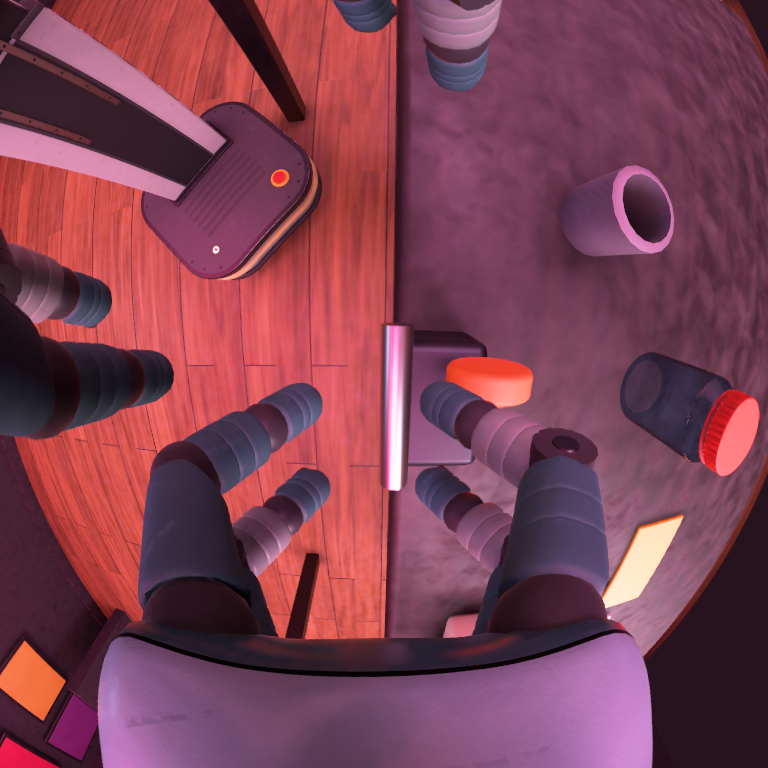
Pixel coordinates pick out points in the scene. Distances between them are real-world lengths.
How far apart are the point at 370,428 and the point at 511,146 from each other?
1.012 m

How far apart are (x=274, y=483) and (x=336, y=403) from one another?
1.391 feet

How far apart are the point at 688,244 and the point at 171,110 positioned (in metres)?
0.857

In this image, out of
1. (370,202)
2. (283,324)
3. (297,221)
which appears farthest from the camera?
(283,324)

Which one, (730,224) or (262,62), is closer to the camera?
(730,224)

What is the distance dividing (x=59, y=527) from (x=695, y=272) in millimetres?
3003

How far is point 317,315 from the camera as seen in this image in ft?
3.426

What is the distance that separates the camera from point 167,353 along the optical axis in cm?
107.3

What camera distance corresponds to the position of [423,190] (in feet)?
0.756

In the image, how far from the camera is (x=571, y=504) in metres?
0.053

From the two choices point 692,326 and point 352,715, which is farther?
point 692,326

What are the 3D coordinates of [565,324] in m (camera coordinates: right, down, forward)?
(0.156, -0.051, 0.260)

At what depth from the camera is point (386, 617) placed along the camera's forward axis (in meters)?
0.375

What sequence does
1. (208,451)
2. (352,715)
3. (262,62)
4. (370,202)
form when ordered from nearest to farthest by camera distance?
(352,715)
(208,451)
(262,62)
(370,202)

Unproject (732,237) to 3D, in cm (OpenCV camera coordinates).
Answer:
(42.1, -17.7, 22.3)

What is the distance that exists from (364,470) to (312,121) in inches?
48.43

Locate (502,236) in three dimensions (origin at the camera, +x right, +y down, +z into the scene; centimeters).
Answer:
(9.4, -11.7, 24.0)

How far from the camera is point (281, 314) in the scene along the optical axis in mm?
1042

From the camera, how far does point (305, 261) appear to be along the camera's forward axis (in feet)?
3.262

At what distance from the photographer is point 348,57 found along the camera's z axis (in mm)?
774

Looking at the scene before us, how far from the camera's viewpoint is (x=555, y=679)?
22 mm

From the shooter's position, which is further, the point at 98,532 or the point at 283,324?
the point at 98,532

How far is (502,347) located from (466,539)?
0.196 metres
